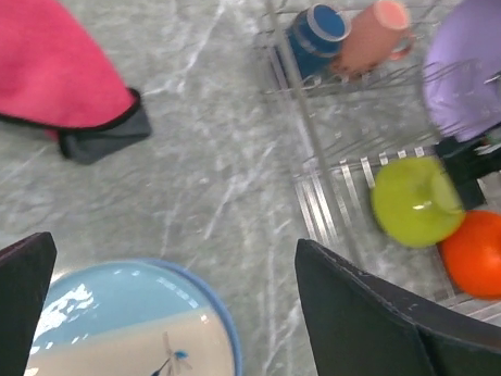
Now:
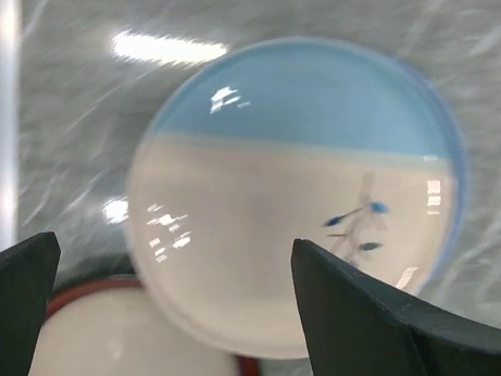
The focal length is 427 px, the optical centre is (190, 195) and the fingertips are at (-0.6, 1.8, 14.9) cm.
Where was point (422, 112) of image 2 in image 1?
[182, 283]
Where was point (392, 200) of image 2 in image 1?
[187, 345]
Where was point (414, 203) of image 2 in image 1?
[202, 342]
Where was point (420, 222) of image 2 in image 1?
[211, 353]
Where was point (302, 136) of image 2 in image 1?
[117, 324]
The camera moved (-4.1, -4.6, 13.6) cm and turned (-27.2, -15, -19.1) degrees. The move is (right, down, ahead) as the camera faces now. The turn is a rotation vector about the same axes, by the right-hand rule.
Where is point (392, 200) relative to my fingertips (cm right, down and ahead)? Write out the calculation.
In image 1: (187, 345)
Lens distortion: small
With the camera's turn undone = (187, 345) rotated by (27.2, 15, 19.1) degrees = (284, 150)
Shift in x = 284 - 392 = -108 px
Pixels from centre = 284 - 190 = 94 px
Depth = (focal length * move right - pixels from centre * move ahead) / shift = (427 * (-4.1) - 94 * 13.6) / (-108) = (-1750.7 - 1278.4) / (-108) = -3029.1 / (-108) = 28.0 cm
Right of the camera = (x - centre x) * depth / focal length = (392 - 190) * 28.0 / 427 = 13.2 cm
Down from the camera = (y - centre y) * depth / focal length = (200 - 195) * 28.0 / 427 = 0.3 cm
From the fingertips = (right, down, depth) - fingertips = (13.2, 0.3, 28.0) - (-0.6, 1.8, 14.9) = (13.8, -1.5, 13.1) cm
Between the fingers? no
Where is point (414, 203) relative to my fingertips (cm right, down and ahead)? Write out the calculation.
In image 1: (202, 342)
Lens distortion: small
With the camera's turn undone = (202, 342) rotated by (27.2, 15, 19.1) degrees = (299, 152)
Shift in x = 299 - 414 = -115 px
Pixels from centre = 299 - 190 = 109 px
Depth = (focal length * move right - pixels from centre * move ahead) / shift = (427 * (-4.1) - 109 * 13.6) / (-115) = (-1750.7 - 1482.4) / (-115) = -3233.1 / (-115) = 28.1 cm
Right of the camera ≈ 14.9 cm
Down from the camera ≈ 0.6 cm
From the fingertips = (right, down, depth) - fingertips = (14.9, 0.6, 28.1) - (-0.6, 1.8, 14.9) = (15.5, -1.2, 13.2) cm
Between the fingers? no
